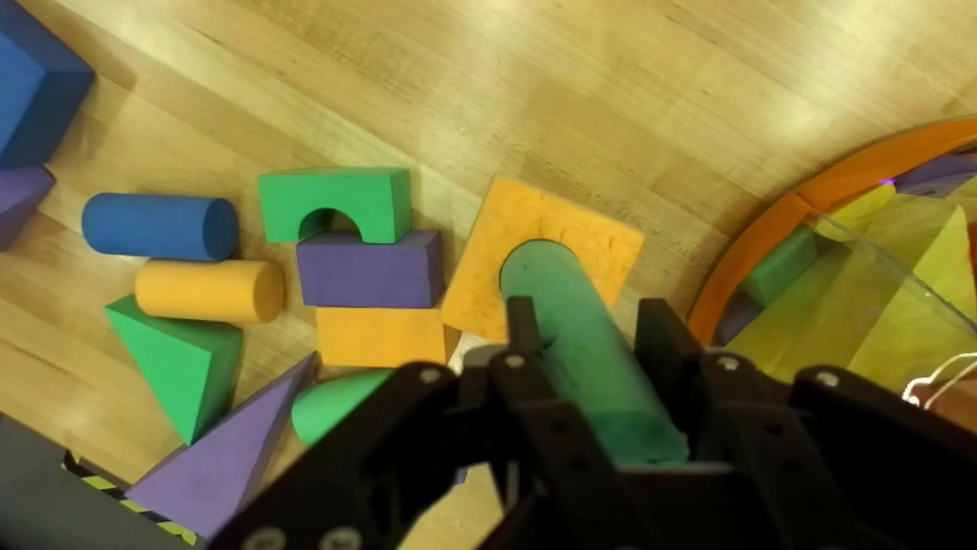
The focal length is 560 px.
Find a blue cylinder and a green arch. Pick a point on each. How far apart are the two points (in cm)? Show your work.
Blue cylinder: pixel (156, 225), depth ≈ 31.9 cm
Green arch: pixel (328, 200), depth ≈ 29.9 cm
Gap in the image plane ≈ 10.5 cm
Depth gap = 31.9 - 29.9 = 2.0 cm
Distance = √(gap in the image plane² + depth gap²) = √(10.5² + 2.0²) = 10.7 cm
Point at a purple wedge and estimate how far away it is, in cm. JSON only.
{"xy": [221, 458], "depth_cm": 35.6}
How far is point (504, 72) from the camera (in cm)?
30.7
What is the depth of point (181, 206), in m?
0.321
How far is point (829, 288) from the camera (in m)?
0.256
